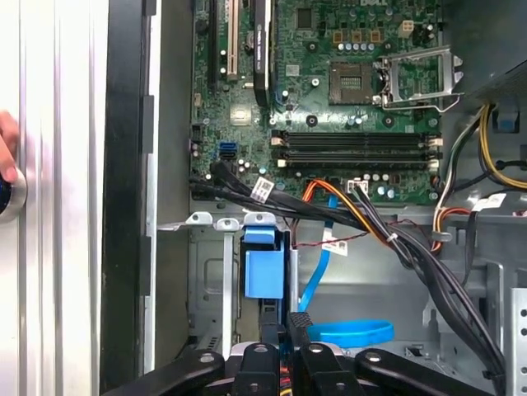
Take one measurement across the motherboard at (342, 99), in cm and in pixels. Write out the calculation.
Physical size: about 23.8 cm
Endpoints: (194, 96), (437, 102)
Size in pixels = sqrt((437 - 194)^2 + (102 - 96)^2) = 243 px
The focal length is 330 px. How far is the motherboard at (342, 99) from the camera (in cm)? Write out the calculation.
Distance = focal length * physical size / size in pixels = 330 * 23.8 / 243 = 32.3 cm
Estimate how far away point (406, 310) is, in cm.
33.4
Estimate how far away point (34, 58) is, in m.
0.361
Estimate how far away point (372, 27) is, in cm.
32.7
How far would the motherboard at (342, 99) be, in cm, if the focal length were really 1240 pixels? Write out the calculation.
Distance = focal length * physical size / size in pixels = 1240 * 23.8 / 243 = 121.4 cm
